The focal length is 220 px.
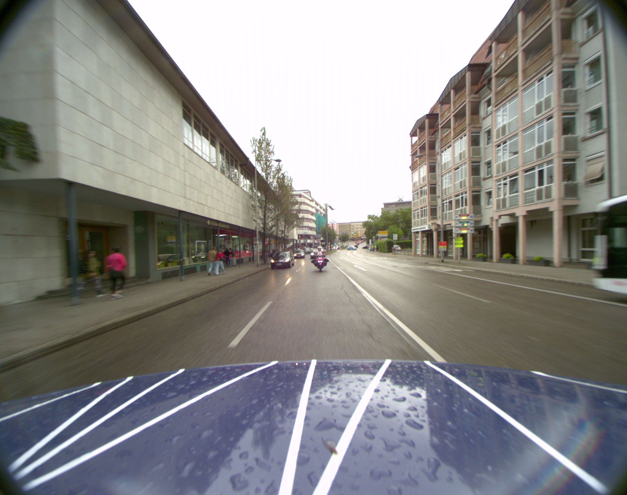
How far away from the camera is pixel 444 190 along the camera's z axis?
24.7 meters

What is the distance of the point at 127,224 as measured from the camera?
10.7m

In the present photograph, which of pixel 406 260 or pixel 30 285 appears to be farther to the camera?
pixel 406 260

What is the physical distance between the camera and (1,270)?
253 inches

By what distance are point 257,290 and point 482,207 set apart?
22106 mm

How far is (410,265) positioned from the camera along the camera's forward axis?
70.2 ft

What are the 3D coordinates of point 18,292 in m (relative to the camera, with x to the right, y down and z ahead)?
(-9.10, 1.31, 6.77)

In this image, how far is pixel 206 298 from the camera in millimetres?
8074

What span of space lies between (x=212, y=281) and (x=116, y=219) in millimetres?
5085

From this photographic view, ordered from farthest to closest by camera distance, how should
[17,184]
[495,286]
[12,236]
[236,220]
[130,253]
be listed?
[236,220]
[130,253]
[495,286]
[12,236]
[17,184]

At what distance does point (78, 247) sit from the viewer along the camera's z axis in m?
11.1

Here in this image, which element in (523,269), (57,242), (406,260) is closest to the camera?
(57,242)

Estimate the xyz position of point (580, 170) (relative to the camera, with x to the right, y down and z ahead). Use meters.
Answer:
(15.72, -4.73, 13.03)

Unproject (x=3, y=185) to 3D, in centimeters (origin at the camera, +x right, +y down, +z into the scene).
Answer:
(-820, -171, 581)

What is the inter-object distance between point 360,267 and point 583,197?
14035 mm

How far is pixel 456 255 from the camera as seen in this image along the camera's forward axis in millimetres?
22965

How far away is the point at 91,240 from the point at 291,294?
10.9m

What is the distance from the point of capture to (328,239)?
171 ft

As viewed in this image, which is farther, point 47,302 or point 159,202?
point 159,202

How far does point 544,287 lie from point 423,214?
22821 millimetres

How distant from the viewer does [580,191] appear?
13.0 meters

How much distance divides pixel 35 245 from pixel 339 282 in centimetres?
1116

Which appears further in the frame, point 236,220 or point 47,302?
point 236,220
